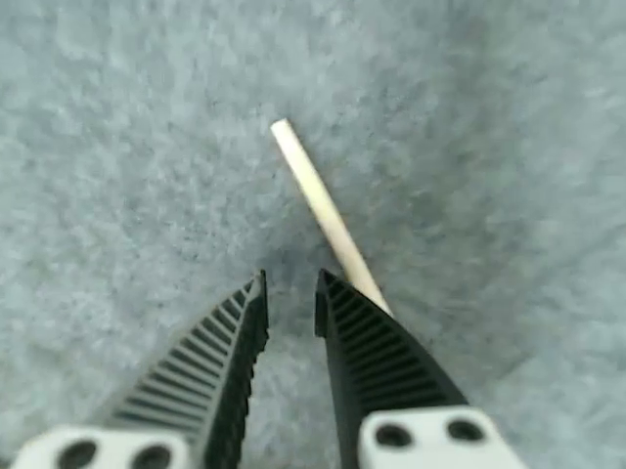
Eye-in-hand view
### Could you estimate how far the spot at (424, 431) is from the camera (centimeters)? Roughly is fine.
7 centimeters.

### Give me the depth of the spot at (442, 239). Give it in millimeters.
129 millimeters.

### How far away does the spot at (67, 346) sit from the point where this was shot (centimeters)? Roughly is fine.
The depth is 13 centimeters.

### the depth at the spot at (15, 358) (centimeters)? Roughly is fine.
The depth is 12 centimeters.

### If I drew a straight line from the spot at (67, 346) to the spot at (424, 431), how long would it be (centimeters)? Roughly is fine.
Somewhere around 10 centimeters.

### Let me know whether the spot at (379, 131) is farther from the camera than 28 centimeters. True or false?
False.

